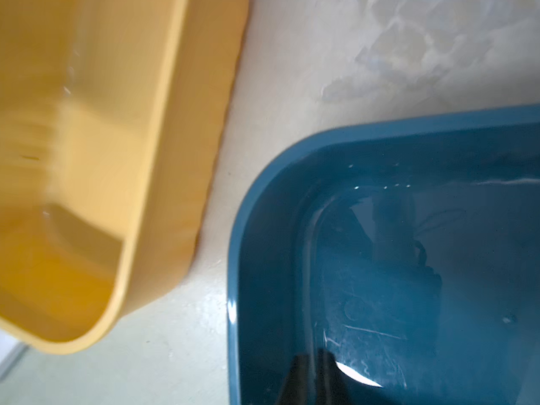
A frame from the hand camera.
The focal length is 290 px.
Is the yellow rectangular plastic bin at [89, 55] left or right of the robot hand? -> Left
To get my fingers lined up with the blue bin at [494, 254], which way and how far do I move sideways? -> 9.2cm to the right
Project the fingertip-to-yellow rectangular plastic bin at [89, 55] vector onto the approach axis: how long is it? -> ~17.9cm
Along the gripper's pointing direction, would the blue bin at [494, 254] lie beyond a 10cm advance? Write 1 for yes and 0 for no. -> 0
